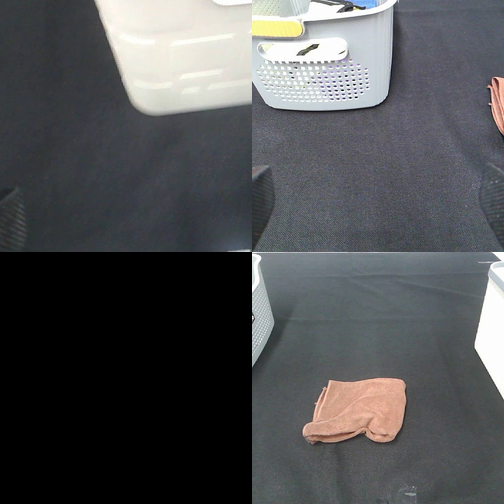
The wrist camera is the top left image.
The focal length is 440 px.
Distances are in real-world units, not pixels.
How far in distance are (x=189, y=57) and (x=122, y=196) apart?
0.436ft

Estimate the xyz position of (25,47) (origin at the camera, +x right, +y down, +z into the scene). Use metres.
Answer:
(-0.103, -0.081, 0.463)

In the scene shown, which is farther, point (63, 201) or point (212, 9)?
point (63, 201)

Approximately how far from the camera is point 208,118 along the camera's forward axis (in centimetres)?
40.9

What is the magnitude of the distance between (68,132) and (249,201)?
0.174 m

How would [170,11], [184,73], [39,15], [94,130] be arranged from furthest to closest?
[39,15], [94,130], [184,73], [170,11]

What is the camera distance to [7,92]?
436mm

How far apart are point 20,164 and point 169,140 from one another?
13.5cm

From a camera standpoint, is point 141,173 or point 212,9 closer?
point 212,9

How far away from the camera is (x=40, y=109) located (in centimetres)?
42.4

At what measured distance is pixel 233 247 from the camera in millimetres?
349

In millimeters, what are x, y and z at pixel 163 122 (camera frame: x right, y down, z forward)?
(35, -3, 409)

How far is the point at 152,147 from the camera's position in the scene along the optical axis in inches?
15.64

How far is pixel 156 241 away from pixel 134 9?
0.615 feet

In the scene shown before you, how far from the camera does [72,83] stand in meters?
0.437

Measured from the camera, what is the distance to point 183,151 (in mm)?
393

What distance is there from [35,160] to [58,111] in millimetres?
54

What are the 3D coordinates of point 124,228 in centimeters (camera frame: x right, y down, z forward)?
(-0.1, 8.5, 36.2)

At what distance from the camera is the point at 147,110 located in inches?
16.11

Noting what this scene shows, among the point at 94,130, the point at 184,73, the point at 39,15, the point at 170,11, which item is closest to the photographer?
the point at 170,11

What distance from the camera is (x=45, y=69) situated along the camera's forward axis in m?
0.447

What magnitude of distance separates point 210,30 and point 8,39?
0.825ft

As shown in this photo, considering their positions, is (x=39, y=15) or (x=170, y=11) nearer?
(x=170, y=11)
